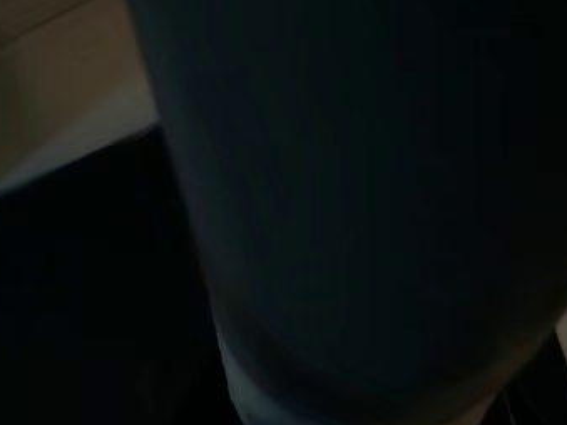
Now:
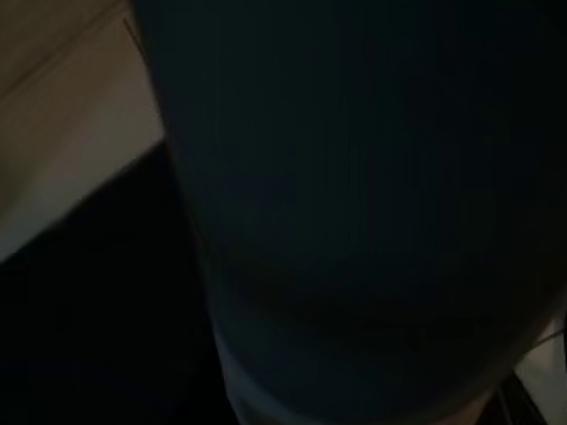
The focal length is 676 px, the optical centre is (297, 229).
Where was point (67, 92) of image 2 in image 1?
hidden
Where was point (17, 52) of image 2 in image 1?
out of view
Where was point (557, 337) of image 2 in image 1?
out of view
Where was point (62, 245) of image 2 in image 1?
[134, 160]
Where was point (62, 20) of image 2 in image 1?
out of view
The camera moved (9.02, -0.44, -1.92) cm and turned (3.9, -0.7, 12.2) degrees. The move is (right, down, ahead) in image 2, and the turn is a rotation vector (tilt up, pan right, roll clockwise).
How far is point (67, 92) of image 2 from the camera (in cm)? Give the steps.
Same point in image 1: hidden, so can't triangulate
Depth ≈ 76.7 cm
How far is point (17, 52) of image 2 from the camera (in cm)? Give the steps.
Same point in image 1: out of view, so can't triangulate
Depth ≈ 79.1 cm
